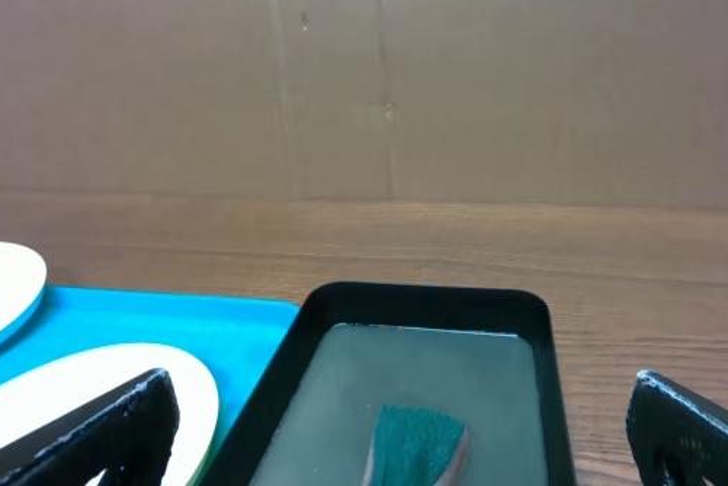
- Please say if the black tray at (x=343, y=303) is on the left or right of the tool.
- left
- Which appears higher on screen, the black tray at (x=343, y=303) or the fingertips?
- The black tray at (x=343, y=303) is higher in the shot.
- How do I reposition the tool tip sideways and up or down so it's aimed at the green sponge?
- The offset is 1.0 centimetres right and 15.1 centimetres down.
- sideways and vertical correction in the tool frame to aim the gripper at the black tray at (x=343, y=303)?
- The alignment correction needed for the black tray at (x=343, y=303) in the end effector's frame is 4.8 centimetres left and 15.3 centimetres down.
